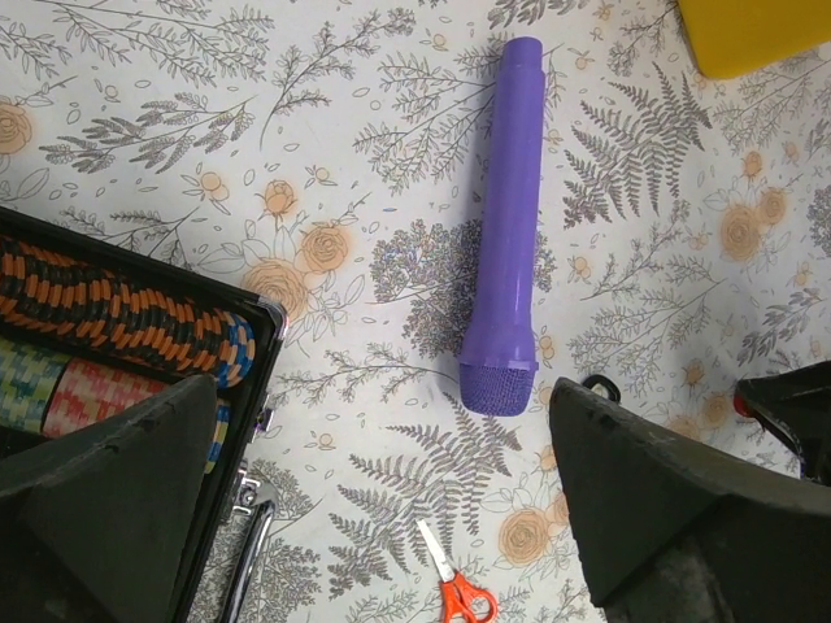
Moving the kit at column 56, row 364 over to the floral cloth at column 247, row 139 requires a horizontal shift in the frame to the right.
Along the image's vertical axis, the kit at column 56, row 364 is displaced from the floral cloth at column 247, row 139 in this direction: down.
